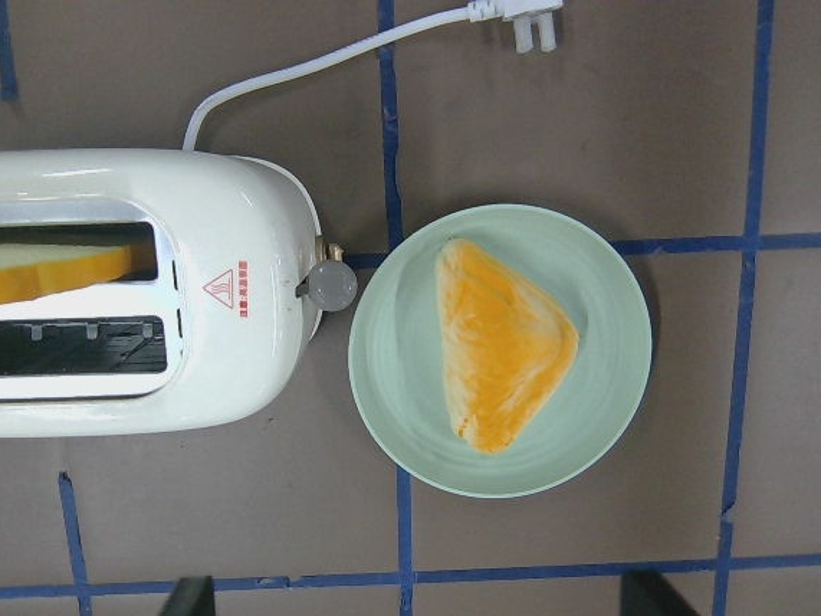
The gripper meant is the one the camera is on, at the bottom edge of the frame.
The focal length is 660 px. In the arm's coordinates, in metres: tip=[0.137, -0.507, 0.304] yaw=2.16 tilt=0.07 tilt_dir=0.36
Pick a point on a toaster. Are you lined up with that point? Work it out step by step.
Toaster: at (186, 344)
Where the gripper would land: (389, 360)
Error right in the picture ≈ -0.095 m
Error up in the picture ≈ 0.038 m
Picture right, in the arm's axes = (cos(yaw), sin(yaw)) = (cos(2.16), sin(2.16)) = (-0.556, 0.831)
Picture up, in the arm's axes = (-sin(yaw), cos(yaw)) = (-0.831, -0.556)
Move = error right * picture right + error up * picture up = -0.095 * (-0.556, 0.831) + 0.038 * (-0.831, -0.556) = (0.021, -0.100) m
Target = tip + move = (0.137, -0.507) + (0.021, -0.100) = (0.158, -0.607) m
Distance to move = sqrt(0.021^2 + (-0.100)^2) = 0.102 m
Lined up (within 0.02 m)? 0.102 >= 0.02, so no
